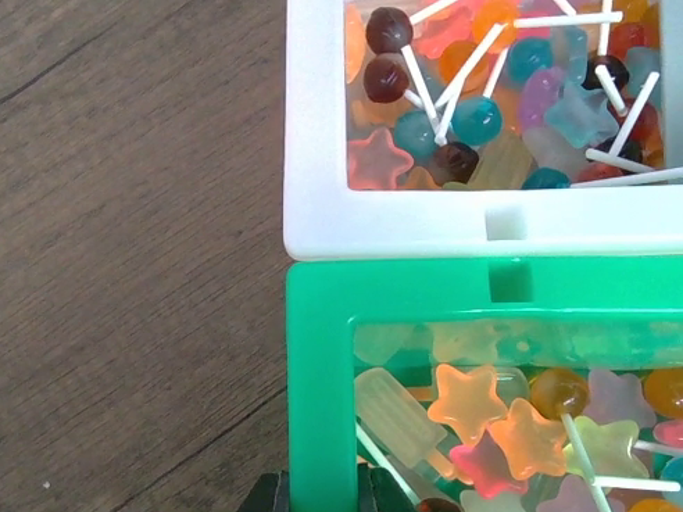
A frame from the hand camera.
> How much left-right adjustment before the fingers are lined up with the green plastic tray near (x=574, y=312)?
38 millimetres to the right, approximately.
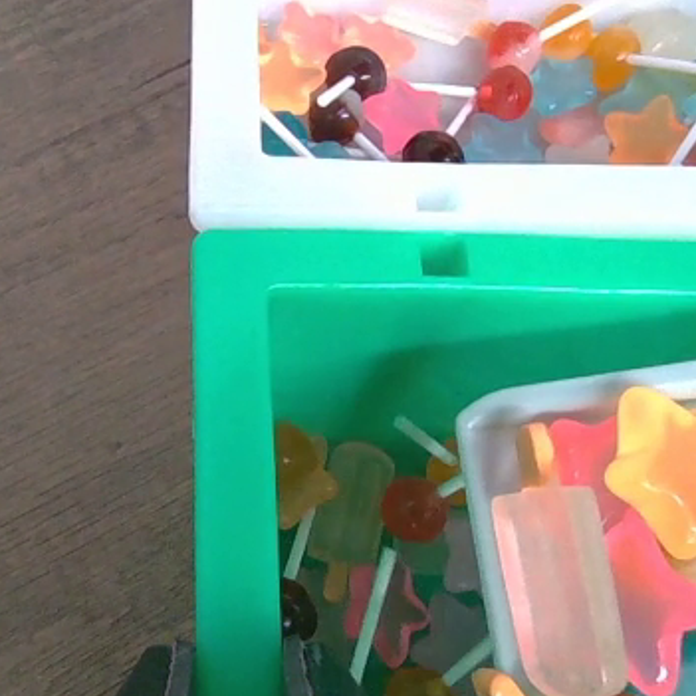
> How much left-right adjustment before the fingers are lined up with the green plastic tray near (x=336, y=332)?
14 millimetres to the right, approximately.
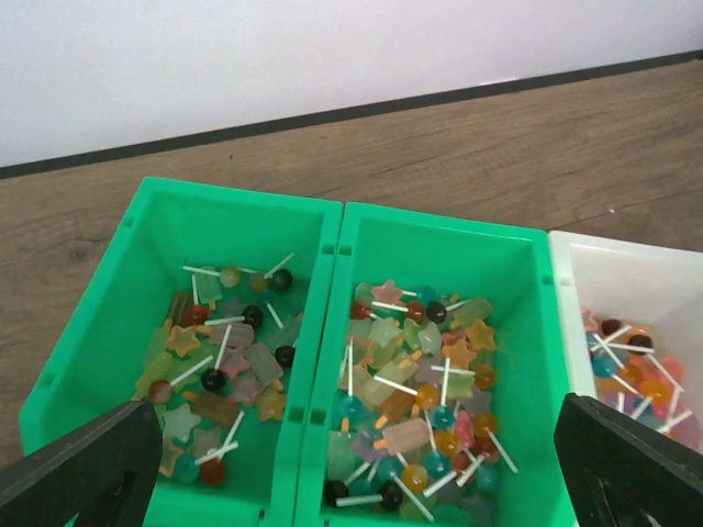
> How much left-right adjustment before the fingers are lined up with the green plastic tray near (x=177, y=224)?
114 millimetres to the left, approximately.
